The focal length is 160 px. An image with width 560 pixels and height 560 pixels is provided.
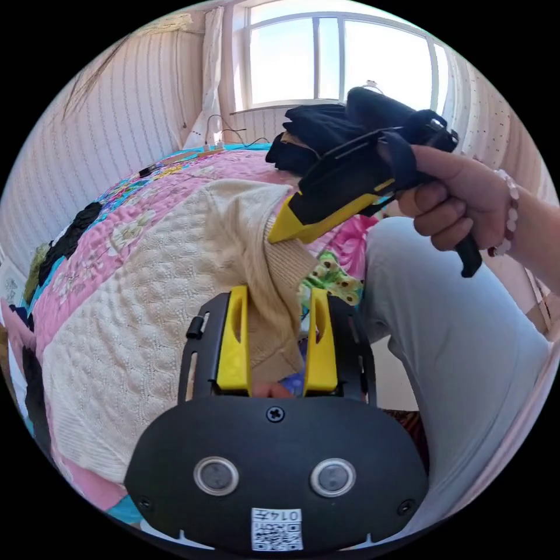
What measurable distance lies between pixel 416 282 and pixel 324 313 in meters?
0.163

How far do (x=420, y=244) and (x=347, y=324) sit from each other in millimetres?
192

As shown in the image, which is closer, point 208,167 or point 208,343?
point 208,343

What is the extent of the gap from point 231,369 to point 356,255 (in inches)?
10.65

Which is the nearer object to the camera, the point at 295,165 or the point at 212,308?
the point at 212,308

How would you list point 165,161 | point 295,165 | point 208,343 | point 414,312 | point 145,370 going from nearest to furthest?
point 208,343 → point 145,370 → point 414,312 → point 295,165 → point 165,161

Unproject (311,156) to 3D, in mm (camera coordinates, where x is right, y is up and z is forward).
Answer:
(80, 344, 353)

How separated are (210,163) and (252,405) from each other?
2.853 feet

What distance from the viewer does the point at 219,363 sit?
2.71 inches

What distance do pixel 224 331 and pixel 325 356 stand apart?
5.4cm

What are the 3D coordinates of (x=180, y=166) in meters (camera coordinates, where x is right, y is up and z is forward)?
(-0.582, 0.691, 0.691)

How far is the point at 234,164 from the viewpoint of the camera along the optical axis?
1.785 ft

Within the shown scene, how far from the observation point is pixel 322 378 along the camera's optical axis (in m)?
0.063

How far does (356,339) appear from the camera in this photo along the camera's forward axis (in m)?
0.079

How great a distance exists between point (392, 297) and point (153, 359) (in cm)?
30.4

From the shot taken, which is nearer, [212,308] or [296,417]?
[296,417]

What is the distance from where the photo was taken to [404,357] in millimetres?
181

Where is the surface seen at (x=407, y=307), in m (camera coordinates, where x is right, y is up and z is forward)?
(0.163, -0.028, 0.174)

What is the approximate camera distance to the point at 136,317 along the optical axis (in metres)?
0.158

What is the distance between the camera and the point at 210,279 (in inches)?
7.08

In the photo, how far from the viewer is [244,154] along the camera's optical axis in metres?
0.659

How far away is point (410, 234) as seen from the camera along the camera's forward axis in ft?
0.616

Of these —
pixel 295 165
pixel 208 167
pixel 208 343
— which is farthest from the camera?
pixel 208 167
